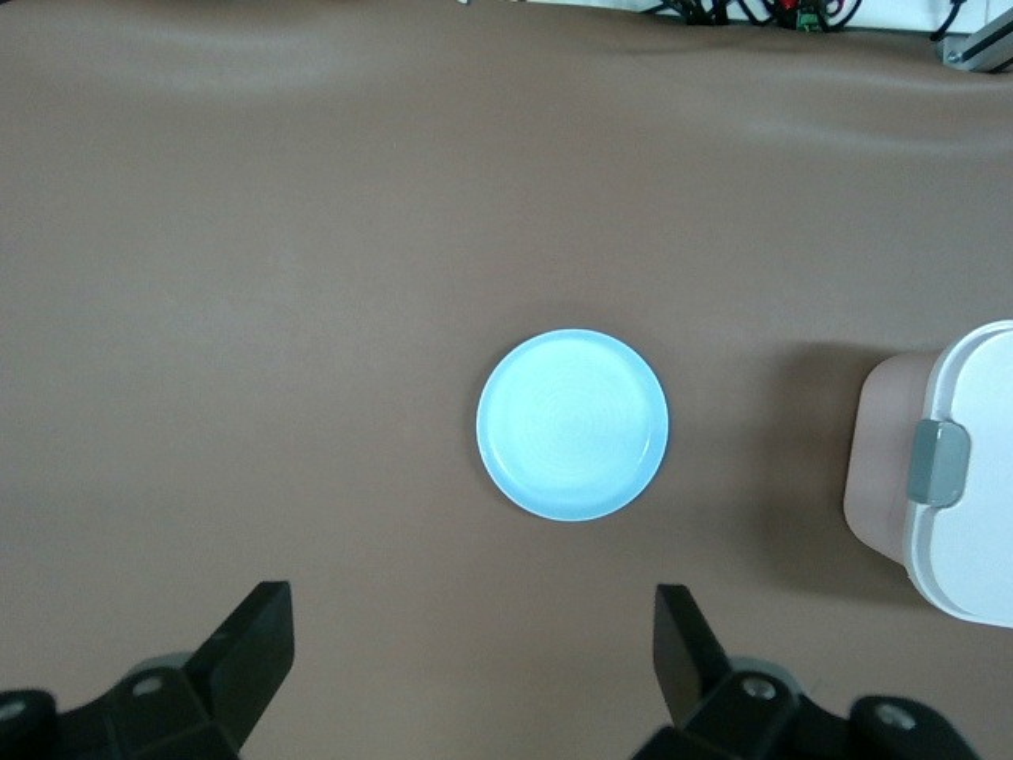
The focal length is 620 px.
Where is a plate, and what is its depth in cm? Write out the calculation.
Location: (570, 421)
Endpoints: (477, 425), (668, 425)
Apparent size = 668 - 477 = 191 px
Real size ≈ 18.7 cm
Distance = focal length · real size / apparent size = 620 · 18.7 / 191 = 60.7 cm
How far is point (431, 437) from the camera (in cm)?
60.6
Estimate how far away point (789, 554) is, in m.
0.62
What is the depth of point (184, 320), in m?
0.59
